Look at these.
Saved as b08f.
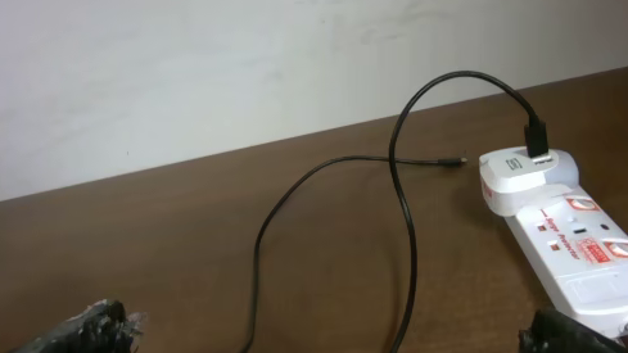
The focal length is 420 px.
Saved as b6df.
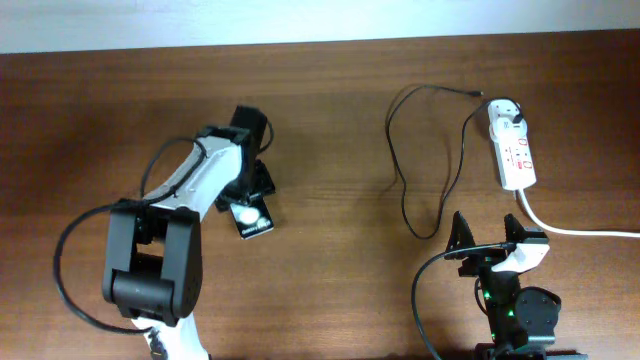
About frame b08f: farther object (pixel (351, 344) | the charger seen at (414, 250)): the charger seen at (414, 250)
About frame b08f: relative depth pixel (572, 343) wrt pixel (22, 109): -55.6 cm
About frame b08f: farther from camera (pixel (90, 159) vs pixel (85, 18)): pixel (90, 159)
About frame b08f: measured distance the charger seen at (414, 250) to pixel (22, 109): 60.9 cm
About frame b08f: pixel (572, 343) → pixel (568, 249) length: 24.4 cm
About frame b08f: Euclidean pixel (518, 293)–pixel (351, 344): 12.7 cm
